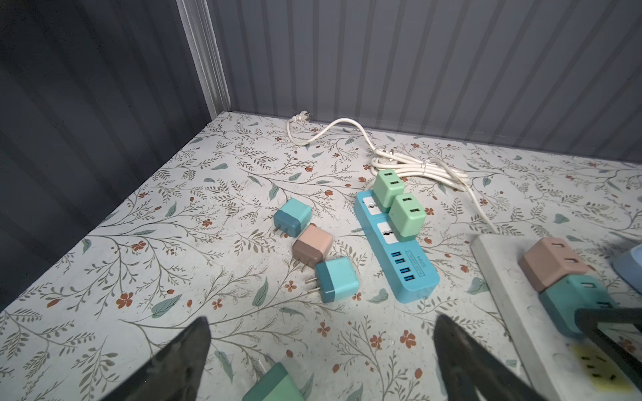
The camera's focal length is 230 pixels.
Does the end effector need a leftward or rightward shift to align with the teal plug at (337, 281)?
Right.
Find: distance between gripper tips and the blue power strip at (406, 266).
Around 21.0cm.
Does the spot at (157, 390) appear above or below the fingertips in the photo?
Below.
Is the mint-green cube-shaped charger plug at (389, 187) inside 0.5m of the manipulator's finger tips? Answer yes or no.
Yes.
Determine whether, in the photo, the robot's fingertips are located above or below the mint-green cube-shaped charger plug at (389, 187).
Below.
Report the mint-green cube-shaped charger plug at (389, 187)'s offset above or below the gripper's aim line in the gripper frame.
3.3cm down.
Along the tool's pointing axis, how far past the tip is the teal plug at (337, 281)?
Around 13.4cm.
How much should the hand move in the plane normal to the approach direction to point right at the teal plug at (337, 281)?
2.1cm right, then 10.9cm down.
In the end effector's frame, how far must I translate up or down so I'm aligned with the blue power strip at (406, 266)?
10.3cm down.
